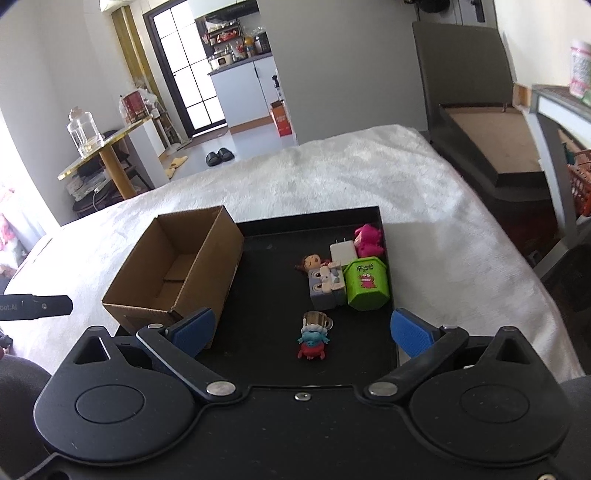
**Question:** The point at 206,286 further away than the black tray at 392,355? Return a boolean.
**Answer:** true

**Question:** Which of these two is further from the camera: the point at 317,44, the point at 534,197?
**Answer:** The point at 317,44, by depth.

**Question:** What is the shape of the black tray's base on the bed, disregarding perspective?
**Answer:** Rectangular

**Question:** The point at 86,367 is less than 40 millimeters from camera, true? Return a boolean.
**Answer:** false

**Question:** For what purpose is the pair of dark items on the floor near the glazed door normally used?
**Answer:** Wearing on the feet

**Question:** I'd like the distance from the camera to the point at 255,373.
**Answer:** It's 300 millimeters away.

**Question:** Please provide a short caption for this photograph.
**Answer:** Small toys and an open box on a bed

